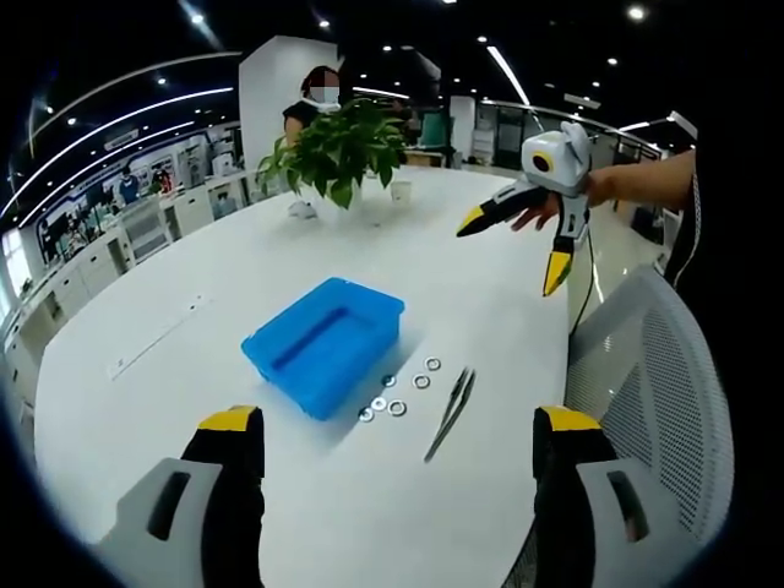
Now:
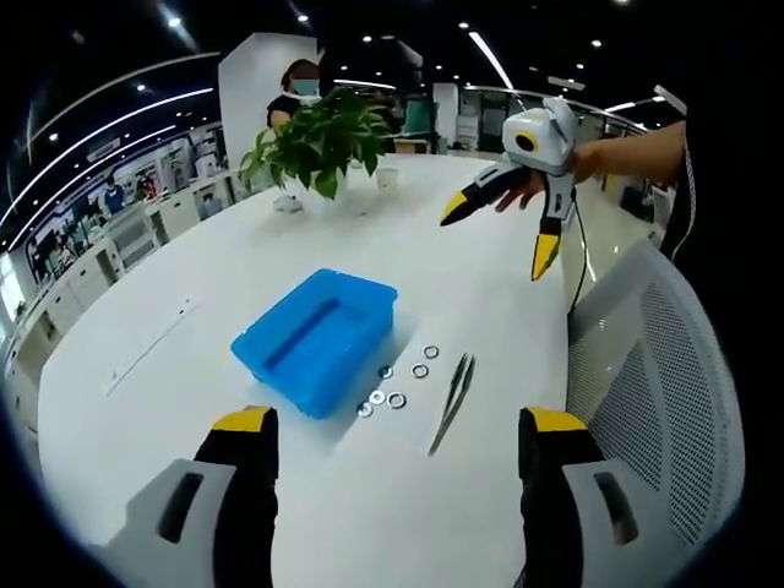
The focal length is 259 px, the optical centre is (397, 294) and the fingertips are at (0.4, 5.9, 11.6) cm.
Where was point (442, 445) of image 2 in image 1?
[438, 453]
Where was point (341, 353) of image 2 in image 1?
[347, 359]
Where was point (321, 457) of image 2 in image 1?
[321, 458]
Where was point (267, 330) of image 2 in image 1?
[277, 332]
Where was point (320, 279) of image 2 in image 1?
[330, 287]
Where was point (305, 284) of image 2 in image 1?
[316, 291]
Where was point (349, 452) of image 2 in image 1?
[349, 455]
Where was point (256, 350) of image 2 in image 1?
[265, 351]
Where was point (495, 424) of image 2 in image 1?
[493, 438]
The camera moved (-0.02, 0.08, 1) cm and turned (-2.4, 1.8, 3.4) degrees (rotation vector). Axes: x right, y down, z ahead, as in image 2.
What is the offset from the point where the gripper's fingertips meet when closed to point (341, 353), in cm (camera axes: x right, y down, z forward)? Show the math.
Same point in image 1: (347, 359)
Lens distortion: small
With the camera's turn undone = (347, 359) rotated by (2.4, -1.8, -3.4) degrees = (343, 351)
Disparity in x = 343 - 341 = 2 px, too small to triangulate
Depth by eye: about 22.7 cm
Right of the camera: about -5.1 cm
Down from the camera: about 5.3 cm
From the fingertips = (right, down, depth) - fingertips = (-5.1, 5.3, 22.7) - (0.4, 5.9, 11.6) = (-5.5, -0.6, 11.1) cm
Between the fingers? no
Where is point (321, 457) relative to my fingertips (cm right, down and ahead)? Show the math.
Same point in image 1: (321, 458)
Lens distortion: too large to triangulate
Depth by eye: about 19.3 cm
Right of the camera: about -6.8 cm
Down from the camera: about 14.7 cm
From the fingertips = (right, down, depth) - fingertips = (-6.8, 14.7, 19.3) - (0.4, 5.9, 11.6) = (-7.2, 8.8, 7.7) cm
Between the fingers? no
